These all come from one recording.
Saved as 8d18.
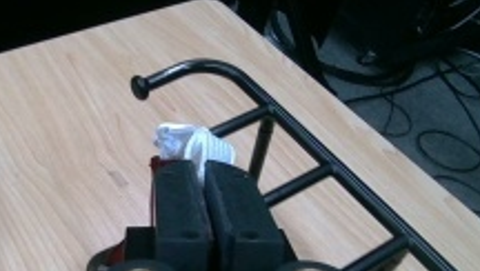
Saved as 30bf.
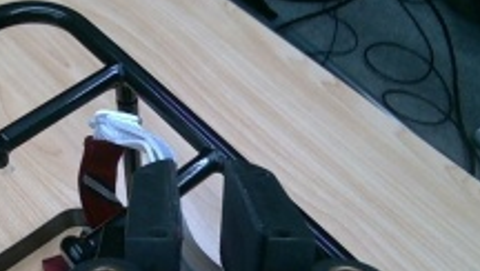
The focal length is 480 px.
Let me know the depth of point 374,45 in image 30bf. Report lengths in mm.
From where the picture was taken, point 374,45 in image 30bf is about 1526 mm away.

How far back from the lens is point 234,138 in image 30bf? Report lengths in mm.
Point 234,138 in image 30bf is at a depth of 389 mm.

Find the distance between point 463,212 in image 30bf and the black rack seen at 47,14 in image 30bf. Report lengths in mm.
Measured point to point, point 463,212 in image 30bf and the black rack seen at 47,14 in image 30bf are 333 mm apart.

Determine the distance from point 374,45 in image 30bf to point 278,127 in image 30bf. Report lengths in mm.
Straight-line distance, point 374,45 in image 30bf to point 278,127 in image 30bf: 1202 mm.

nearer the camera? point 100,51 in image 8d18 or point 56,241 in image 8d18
Between point 100,51 in image 8d18 and point 56,241 in image 8d18, the one that comes first in depth is point 56,241 in image 8d18.

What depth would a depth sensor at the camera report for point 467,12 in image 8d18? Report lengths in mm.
The distance from the camera to point 467,12 in image 8d18 is 1790 mm.

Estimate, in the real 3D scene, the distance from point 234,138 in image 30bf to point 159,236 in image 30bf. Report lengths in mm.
Taking depth into account, point 234,138 in image 30bf and point 159,236 in image 30bf are 314 mm apart.

